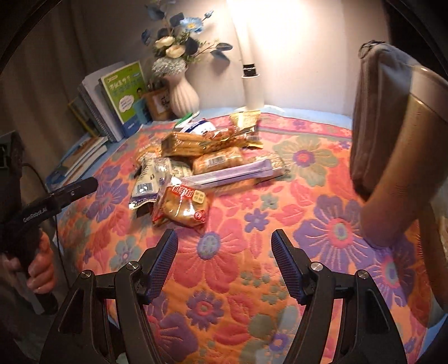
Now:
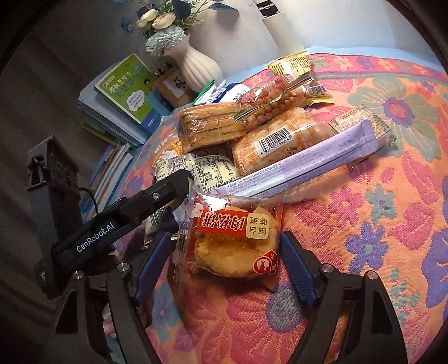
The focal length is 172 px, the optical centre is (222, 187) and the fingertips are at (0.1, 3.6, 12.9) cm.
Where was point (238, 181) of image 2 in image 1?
[192, 176]
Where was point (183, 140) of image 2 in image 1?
[165, 148]
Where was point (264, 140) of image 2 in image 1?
[211, 159]
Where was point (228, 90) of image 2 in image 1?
[200, 124]
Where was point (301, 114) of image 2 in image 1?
[235, 151]
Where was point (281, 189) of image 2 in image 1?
[213, 185]
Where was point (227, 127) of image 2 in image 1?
[193, 148]
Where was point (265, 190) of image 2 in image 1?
[205, 183]
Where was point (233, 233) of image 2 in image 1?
[186, 197]
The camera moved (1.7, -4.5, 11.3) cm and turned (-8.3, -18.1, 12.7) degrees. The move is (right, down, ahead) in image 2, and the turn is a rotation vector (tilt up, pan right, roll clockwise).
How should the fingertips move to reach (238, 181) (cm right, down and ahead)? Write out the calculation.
Same point in image 1: (192, 176)
Lens distortion: small
Corrected for the turn = (192, 176) rotated by (8.3, 18.1, -12.7) degrees = (242, 152)
Parallax in y = 152 - 181 = -29 px
Pixels from centre = 152 - 187 = -35 px
Depth = (focal length × move down - pixels from centre × move ahead) / parallax = (172 × (-4.5) - (-35) × 11.3) / (-29) = (-774 - (-395.5)) / (-29) = -378.5 / (-29) = 13.1 cm
Right of the camera = (x - centre x) × depth / focal length = (238 - 222) × 13.1 / 172 = 1.2 cm
Down from the camera = (y - centre y) × depth / focal length = (181 - 187) × 13.1 / 172 = -0.5 cm
Offset = (right, down, depth) - fingertips = (1.2, -0.5, 13.1) - (0.1, 3.6, 12.9) = (1.1, -4.1, 0.2) cm
Would the fingertips close on that exact spot? no
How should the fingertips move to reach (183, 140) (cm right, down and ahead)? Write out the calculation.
Same point in image 1: (165, 148)
Lens distortion: too large to triangulate
Estimated depth ≈ 16.8 cm
Right of the camera ≈ -4.0 cm
Down from the camera ≈ -4.8 cm
Offset = (right, down, depth) - fingertips = (-4.0, -4.8, 16.8) - (0.1, 3.6, 12.9) = (-4.1, -8.4, 3.9) cm
Would the fingertips close on that exact spot? no
